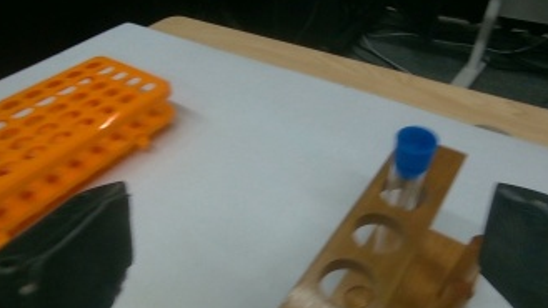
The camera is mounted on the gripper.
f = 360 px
Q1. Looking at this picture, how long is the blue cap?
Options: 2.1 centimeters | 4.3 centimeters
A1. 2.1 centimeters

Q2. Give me the width of the blue cap, please.
A2. 1.4 centimeters.

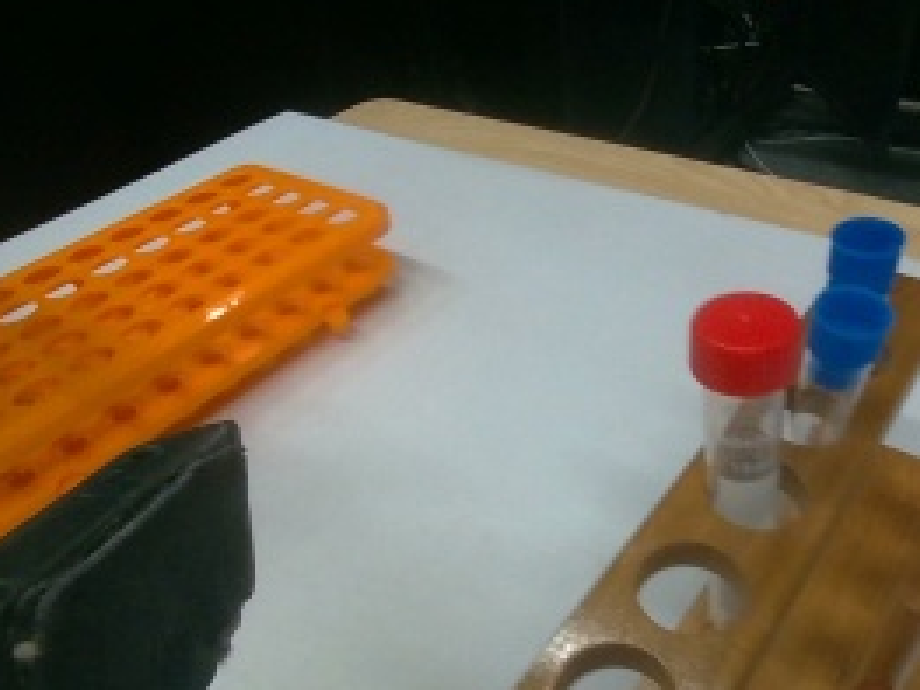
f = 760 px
Q3. Give me the width of the red cap @ x=746, y=323, please.
Options: 3.3 centimeters | 5.4 centimeters | 2.0 centimeters | 9.1 centimeters
A3. 2.0 centimeters

